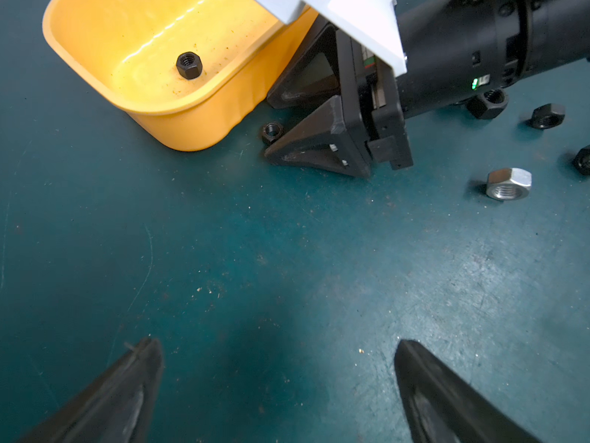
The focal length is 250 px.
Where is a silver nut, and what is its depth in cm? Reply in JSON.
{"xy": [507, 183], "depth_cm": 17.4}
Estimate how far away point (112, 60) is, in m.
0.238
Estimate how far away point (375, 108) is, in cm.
14.0
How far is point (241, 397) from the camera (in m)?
0.155
